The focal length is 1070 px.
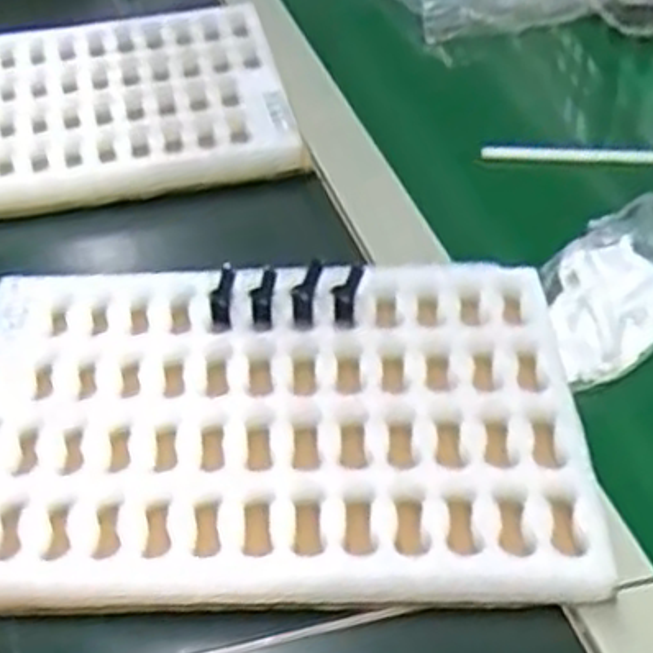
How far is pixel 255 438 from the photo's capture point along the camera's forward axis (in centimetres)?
48.7

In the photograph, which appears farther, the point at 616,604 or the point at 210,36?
the point at 210,36

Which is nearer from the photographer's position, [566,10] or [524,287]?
[524,287]

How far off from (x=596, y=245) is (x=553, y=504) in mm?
172

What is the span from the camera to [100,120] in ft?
2.155

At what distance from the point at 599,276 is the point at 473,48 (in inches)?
12.43

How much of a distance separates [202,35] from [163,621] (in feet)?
1.452

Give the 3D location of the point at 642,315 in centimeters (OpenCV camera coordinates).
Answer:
(15.3, -0.4, 53.7)

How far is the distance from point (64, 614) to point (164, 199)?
11.40 inches

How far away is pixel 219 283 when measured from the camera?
531 millimetres

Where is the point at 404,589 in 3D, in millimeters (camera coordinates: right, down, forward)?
(30, 102, 412)

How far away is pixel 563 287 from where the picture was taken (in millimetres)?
563

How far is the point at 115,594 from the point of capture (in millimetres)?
408

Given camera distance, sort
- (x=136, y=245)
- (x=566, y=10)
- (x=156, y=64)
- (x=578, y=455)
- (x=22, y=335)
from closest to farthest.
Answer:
(x=578, y=455) → (x=22, y=335) → (x=136, y=245) → (x=156, y=64) → (x=566, y=10)

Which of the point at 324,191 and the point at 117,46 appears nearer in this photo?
the point at 324,191

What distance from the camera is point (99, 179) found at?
614 millimetres

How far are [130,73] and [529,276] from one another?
0.312m

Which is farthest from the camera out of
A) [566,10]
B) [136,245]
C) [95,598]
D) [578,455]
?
[566,10]

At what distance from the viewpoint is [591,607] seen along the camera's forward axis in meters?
0.420

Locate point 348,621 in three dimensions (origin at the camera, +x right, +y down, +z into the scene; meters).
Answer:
(0.009, 0.117, 0.418)

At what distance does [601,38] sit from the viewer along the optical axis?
826mm

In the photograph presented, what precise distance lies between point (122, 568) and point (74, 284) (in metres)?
0.176

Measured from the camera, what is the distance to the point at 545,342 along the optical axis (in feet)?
1.656
